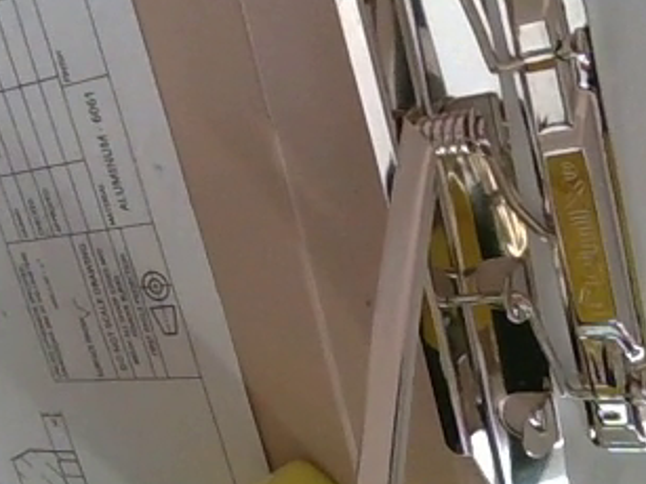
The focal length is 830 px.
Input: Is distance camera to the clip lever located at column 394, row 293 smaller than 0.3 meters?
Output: yes
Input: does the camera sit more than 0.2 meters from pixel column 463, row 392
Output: no
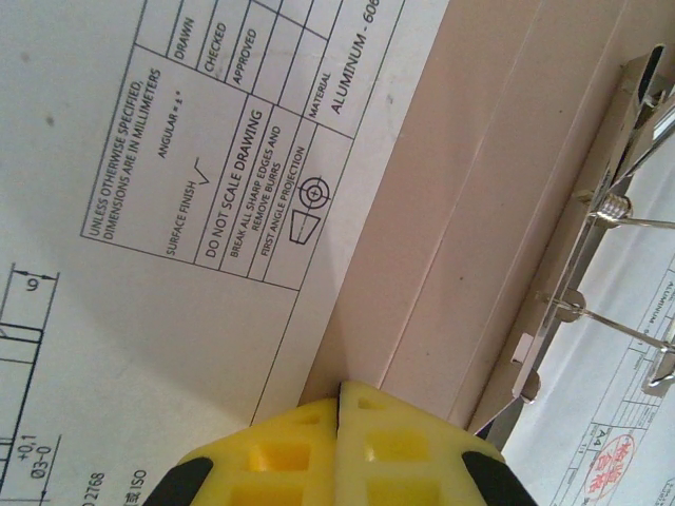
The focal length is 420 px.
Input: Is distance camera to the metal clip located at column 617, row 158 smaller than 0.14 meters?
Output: yes
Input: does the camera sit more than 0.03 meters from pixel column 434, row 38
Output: yes
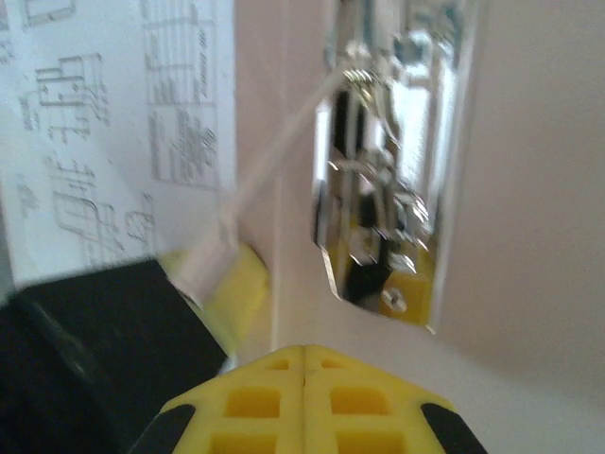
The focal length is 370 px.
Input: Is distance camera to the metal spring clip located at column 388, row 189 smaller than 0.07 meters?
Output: no
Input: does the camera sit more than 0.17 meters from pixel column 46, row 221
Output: yes
